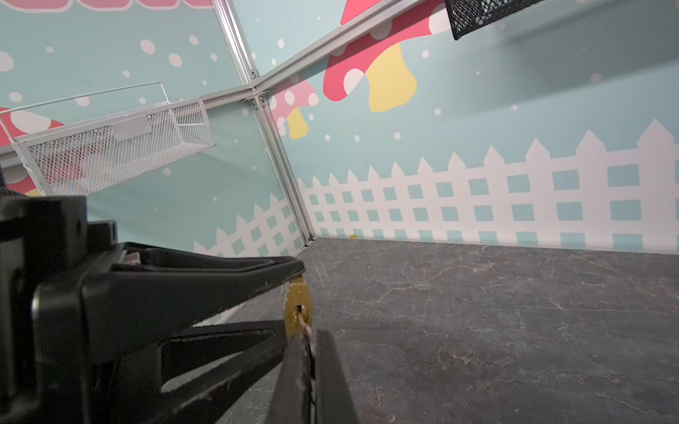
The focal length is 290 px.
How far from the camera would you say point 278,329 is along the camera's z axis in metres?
0.130

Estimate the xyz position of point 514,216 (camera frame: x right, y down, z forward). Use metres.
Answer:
(0.305, 0.005, 0.542)

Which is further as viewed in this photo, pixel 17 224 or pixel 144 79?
pixel 144 79

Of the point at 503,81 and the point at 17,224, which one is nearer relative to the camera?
the point at 17,224

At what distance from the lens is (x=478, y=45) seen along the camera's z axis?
0.457 metres

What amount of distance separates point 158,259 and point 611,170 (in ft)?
1.866

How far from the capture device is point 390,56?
1.753 ft

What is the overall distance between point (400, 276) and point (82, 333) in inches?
20.13

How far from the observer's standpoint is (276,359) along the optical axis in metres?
0.116

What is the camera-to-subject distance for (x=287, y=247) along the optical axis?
2.723 feet

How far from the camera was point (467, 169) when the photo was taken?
0.550 m

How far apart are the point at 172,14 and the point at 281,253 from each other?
61.1cm

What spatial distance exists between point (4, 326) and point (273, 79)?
0.698 m

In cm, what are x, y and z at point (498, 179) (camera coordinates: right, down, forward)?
(27.5, -5.5, 52.9)

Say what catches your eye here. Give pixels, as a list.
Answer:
- key (305, 324)

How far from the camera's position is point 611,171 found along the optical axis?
444 millimetres

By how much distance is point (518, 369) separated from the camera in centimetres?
34.3

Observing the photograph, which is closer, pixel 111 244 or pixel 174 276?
pixel 174 276
